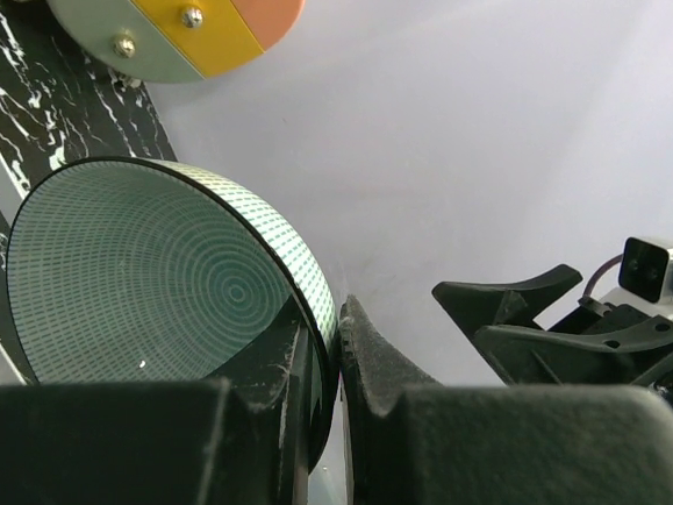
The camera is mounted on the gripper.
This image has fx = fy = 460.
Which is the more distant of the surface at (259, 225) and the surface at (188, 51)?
surface at (188, 51)

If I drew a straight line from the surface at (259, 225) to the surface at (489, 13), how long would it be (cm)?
63.2

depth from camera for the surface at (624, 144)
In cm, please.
62.9

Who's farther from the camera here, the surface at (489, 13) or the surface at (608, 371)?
surface at (489, 13)

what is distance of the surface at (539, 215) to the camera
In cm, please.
66.8

